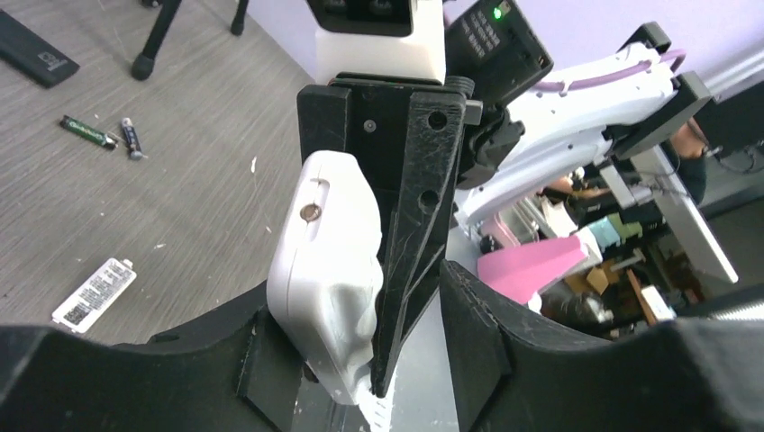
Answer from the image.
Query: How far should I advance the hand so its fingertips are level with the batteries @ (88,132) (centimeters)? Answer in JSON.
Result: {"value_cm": 19.2}
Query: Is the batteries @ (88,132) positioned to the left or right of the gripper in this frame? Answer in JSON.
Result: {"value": "left"}
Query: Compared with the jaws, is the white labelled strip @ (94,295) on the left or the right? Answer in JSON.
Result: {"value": "left"}
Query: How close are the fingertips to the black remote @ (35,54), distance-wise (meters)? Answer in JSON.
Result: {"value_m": 0.380}
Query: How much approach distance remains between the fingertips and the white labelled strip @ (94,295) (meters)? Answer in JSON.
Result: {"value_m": 0.058}
